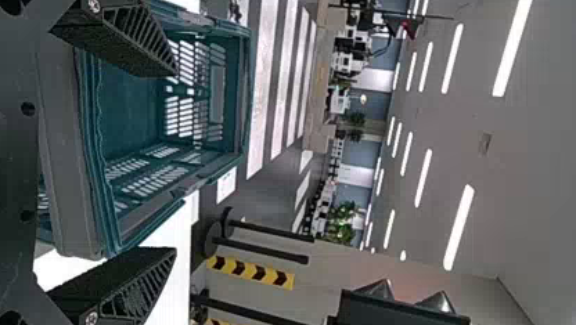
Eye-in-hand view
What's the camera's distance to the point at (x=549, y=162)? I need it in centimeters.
Roughly 246.7 centimeters.

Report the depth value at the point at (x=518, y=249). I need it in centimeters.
Roughly 265.7 centimeters.

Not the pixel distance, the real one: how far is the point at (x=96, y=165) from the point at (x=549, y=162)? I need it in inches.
Roughly 127.1 inches.

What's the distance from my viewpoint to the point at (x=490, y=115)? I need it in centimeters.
Roughly 365.9 centimeters.

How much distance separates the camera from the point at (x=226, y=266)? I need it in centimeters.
Roughly 265.3 centimeters.

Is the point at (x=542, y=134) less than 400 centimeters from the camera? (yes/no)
Yes.

